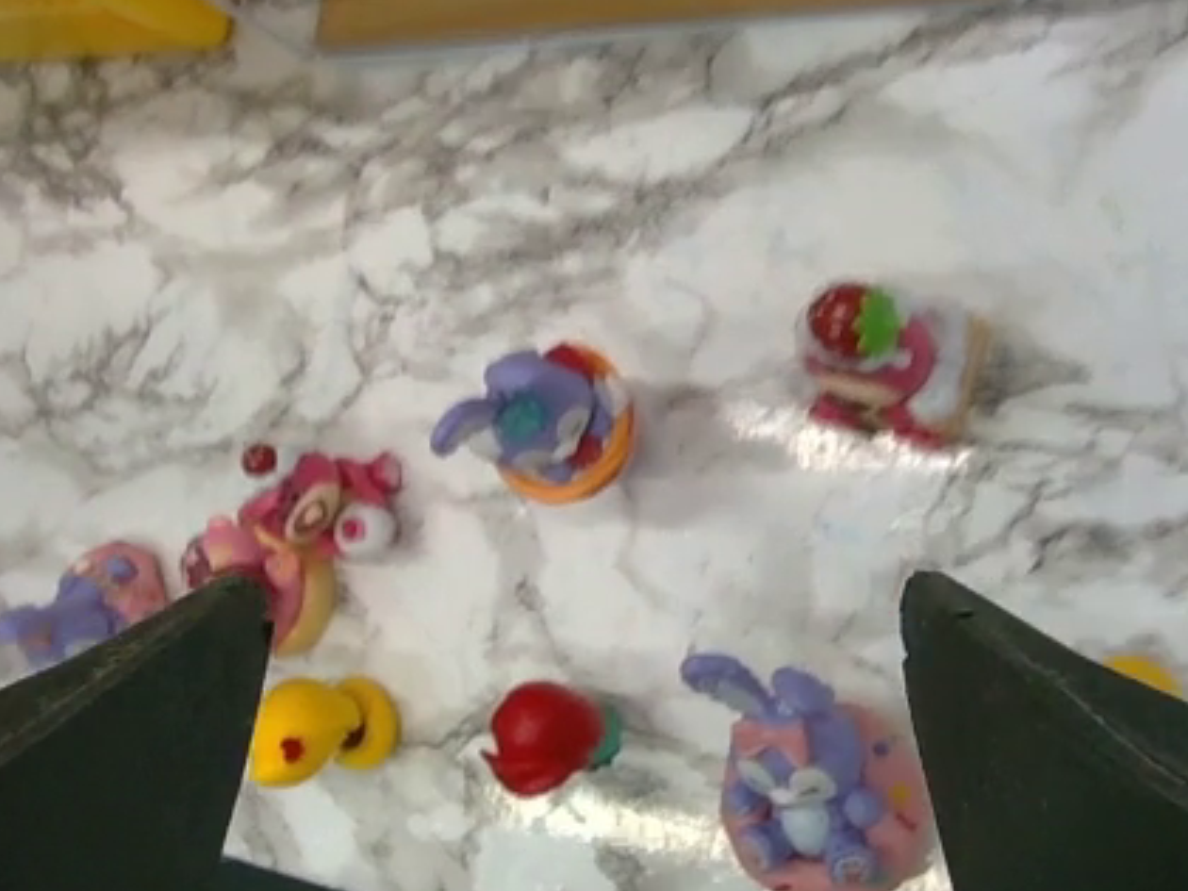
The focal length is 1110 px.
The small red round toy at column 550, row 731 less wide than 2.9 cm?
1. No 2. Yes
1. No
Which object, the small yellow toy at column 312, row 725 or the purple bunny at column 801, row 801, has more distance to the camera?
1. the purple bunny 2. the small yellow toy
2. the small yellow toy
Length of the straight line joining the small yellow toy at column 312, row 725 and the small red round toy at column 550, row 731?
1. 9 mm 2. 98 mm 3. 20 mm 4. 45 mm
2. 98 mm
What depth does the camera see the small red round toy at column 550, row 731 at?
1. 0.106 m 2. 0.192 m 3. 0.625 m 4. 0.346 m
4. 0.346 m
